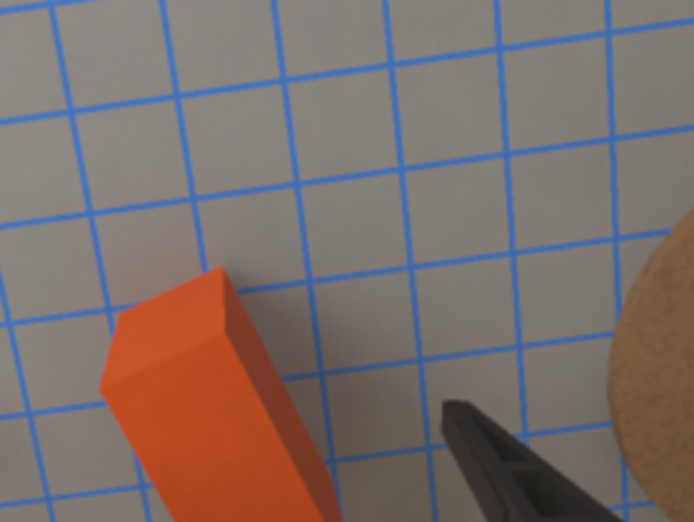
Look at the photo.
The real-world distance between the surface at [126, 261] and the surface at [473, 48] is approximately 7.5 cm.
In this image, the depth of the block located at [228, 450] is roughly 13.4 cm.
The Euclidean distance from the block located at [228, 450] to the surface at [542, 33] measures 9.1 cm.
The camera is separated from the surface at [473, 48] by 14.8 cm.
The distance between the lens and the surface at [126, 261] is 15.1 cm.
